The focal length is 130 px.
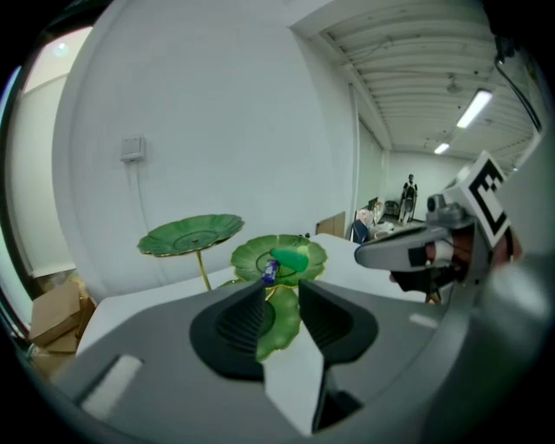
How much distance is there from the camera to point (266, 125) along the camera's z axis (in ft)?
1.952

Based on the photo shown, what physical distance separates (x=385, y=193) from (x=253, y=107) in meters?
5.584

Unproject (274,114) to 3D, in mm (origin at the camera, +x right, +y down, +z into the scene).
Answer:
(-20, -557, 609)

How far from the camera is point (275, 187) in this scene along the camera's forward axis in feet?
2.346

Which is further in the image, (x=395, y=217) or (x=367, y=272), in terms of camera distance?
(x=395, y=217)

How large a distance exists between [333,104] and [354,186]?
1.000 meters

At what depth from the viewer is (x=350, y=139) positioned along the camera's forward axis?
4.339ft

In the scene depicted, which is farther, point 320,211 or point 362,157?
point 362,157

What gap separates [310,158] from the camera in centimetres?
87.4

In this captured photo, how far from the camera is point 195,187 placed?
0.456m

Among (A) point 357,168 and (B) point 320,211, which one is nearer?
(B) point 320,211

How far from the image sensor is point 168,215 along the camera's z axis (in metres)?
0.408

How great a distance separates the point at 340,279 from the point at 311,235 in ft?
2.124

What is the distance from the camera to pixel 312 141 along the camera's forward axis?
0.857 m

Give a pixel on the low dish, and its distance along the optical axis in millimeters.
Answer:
[279,326], 248 millimeters

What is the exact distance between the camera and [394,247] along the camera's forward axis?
0.103 m

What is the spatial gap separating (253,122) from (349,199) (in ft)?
4.632

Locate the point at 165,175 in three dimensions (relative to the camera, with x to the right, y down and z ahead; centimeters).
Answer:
(-40.7, -14.9, 37.4)
